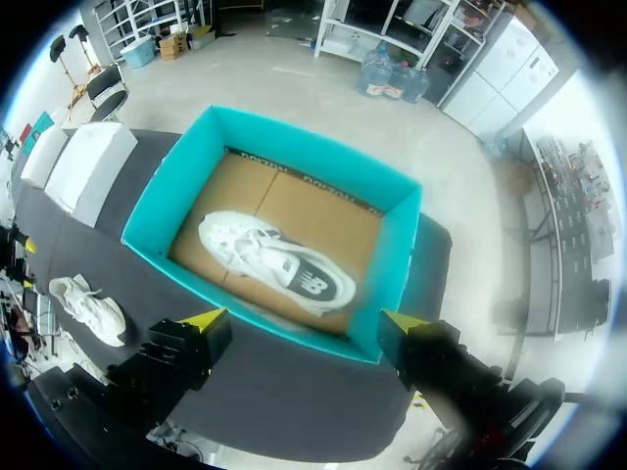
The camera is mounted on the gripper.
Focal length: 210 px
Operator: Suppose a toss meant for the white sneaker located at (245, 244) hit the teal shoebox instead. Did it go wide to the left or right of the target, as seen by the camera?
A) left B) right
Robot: B
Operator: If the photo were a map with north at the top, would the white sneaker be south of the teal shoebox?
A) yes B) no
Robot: A
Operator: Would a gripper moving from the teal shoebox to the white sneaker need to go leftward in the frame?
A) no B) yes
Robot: B
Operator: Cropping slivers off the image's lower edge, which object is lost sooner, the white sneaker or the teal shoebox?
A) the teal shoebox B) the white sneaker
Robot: B
